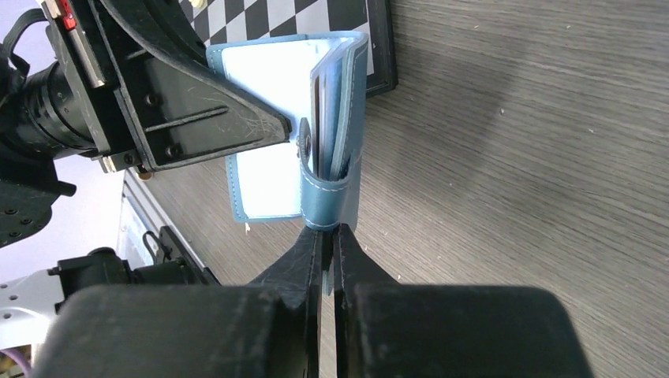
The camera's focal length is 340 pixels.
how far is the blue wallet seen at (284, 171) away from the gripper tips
59 mm
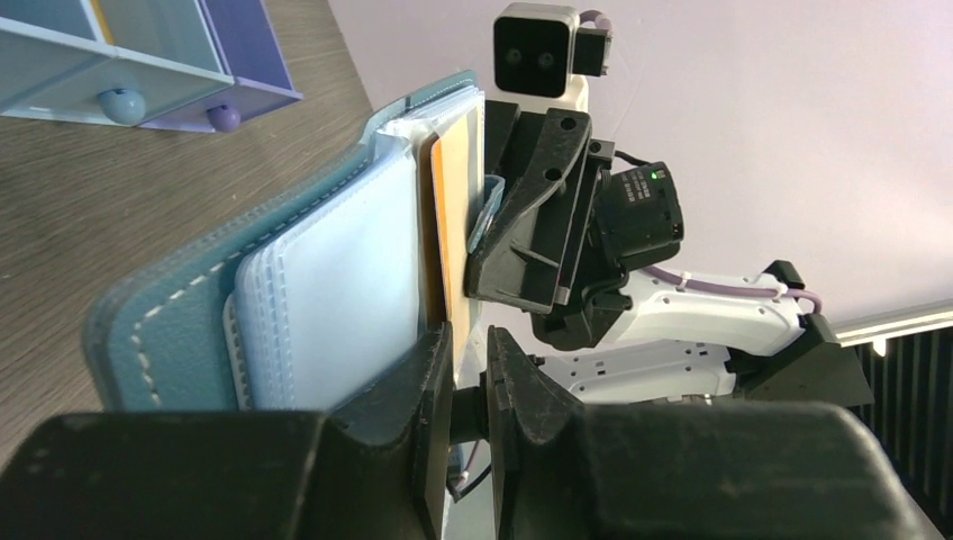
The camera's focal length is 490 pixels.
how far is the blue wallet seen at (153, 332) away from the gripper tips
94 mm
